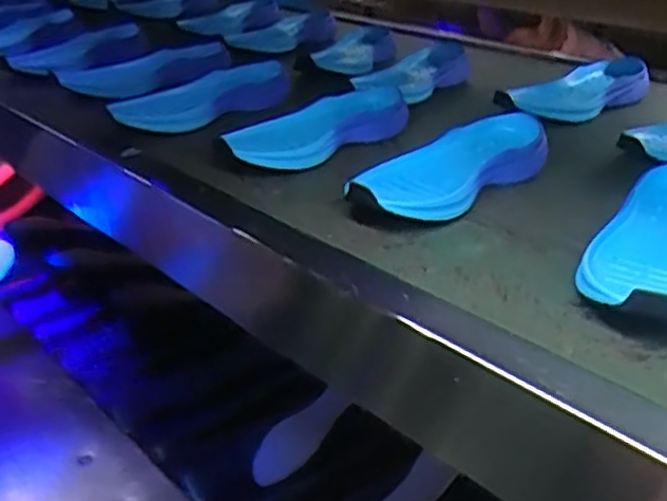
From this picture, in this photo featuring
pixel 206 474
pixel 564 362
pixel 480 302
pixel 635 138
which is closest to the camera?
pixel 564 362

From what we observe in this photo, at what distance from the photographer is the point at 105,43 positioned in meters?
1.21

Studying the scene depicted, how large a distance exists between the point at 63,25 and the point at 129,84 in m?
0.44

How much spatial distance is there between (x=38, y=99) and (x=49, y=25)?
1.448ft

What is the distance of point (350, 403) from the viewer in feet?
3.35

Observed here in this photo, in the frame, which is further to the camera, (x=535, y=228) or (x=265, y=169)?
(x=265, y=169)

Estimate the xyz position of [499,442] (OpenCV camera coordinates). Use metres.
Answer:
(0.209, 0.241, 0.906)

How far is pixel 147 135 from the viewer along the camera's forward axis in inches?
33.62

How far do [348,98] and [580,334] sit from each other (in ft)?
1.52

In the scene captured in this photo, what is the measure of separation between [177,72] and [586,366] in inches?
28.74

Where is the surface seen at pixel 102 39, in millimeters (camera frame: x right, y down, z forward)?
(-385, -352, 1219)

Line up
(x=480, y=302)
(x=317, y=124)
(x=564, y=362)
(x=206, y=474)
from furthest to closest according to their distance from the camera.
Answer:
(x=206, y=474) → (x=317, y=124) → (x=480, y=302) → (x=564, y=362)

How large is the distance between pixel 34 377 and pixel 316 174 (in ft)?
2.13

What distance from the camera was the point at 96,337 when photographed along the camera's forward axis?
4.441 feet

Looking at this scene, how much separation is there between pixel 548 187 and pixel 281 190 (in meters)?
0.25

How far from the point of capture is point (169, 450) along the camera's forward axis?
107.5 centimetres

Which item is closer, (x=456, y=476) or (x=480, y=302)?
(x=480, y=302)

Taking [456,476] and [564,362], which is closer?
[564,362]

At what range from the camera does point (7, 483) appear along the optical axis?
971 millimetres

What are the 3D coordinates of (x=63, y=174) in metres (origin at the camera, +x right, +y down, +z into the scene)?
(-0.384, -0.108, 1.041)

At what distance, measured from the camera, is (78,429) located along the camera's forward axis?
104.7 cm

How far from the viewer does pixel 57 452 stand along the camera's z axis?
3.313ft

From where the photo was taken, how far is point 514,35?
1662 mm
